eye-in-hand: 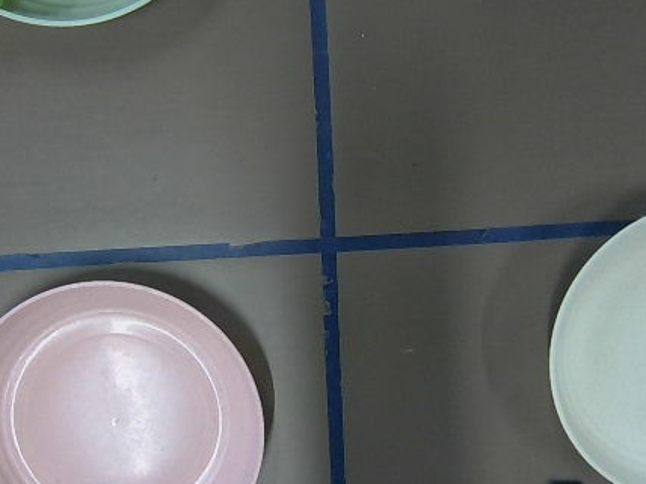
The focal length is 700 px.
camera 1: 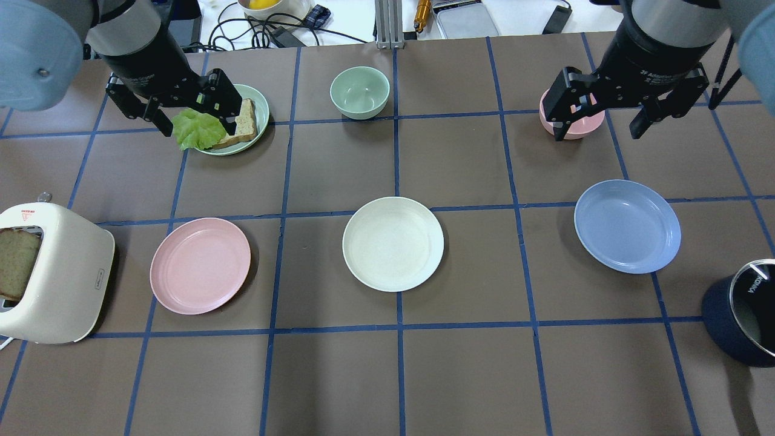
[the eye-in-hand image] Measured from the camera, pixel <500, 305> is 0.477 m away.
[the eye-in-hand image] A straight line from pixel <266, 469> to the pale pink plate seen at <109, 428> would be 0.112 m long.
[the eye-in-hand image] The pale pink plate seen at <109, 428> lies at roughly 0.468 m from the camera.
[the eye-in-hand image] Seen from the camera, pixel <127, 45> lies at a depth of 0.438 m.
